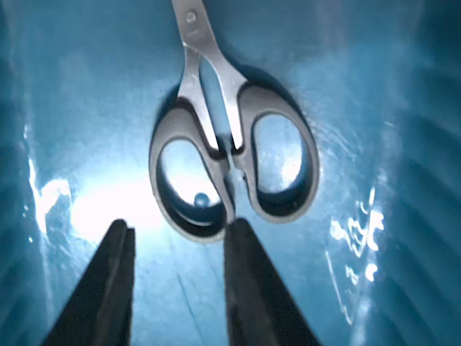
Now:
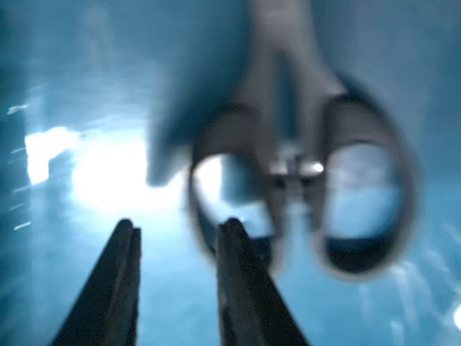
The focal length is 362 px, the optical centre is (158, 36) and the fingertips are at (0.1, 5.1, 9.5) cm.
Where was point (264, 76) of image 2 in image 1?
[193, 79]
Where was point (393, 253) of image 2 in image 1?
[311, 194]
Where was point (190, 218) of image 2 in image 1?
[160, 198]
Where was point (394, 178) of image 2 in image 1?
[296, 136]
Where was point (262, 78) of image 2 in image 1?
[191, 81]
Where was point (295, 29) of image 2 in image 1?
[210, 41]
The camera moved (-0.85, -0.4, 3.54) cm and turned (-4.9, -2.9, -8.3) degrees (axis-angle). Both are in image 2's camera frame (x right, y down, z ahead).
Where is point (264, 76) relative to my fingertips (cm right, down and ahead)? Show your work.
Match in image 1: (193, 79)
Lens distortion: small
Without the rotation = (193, 79) rotated by (4.9, 2.9, 8.3) degrees = (207, 54)
Shift in x = 207 - 264 = -57 px
Pixels from centre = 207 - 158 = 49 px
Depth = (focal length * move right - pixels from centre * move ahead) / shift = (362 * (-0.85) - 49 * 3.54) / (-57) = (-307.7 - 173.46) / (-57) = -481.16 / (-57) = 8.4 cm
Right of the camera = (x - centre x) * depth / focal length = (264 - 158) * 8.4 / 362 = 2.5 cm
Down from the camera = (y - centre y) * depth / focal length = (76 - 36) * 8.4 / 362 = 0.9 cm
Offset = (right, down, depth) - fingertips = (2.5, 0.9, 8.4) - (0.1, 5.1, 9.5) = (2.4, -4.2, -1.1) cm
Would closing now pinch that exact spot? no
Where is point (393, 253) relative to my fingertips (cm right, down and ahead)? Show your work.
Match in image 1: (311, 194)
Lens distortion: small
Without the rotation = (311, 194) rotated by (4.9, 2.9, 8.3) degrees = (305, 182)
Shift in x = 305 - 393 = -88 px
Pixels from centre = 305 - 158 = 147 px
Depth = (focal length * move right - pixels from centre * move ahead) / shift = (362 * (-0.85) - 147 * 3.54) / (-88) = (-307.7 - 520.38) / (-88) = -828.08 / (-88) = 9.4 cm
Right of the camera: about 6.1 cm
Down from the camera: about 5.3 cm
Offset = (right, down, depth) - fingertips = (6.1, 5.3, 9.4) - (0.1, 5.1, 9.5) = (6.0, 0.2, -0.1) cm
Would closing now pinch that exact spot? no
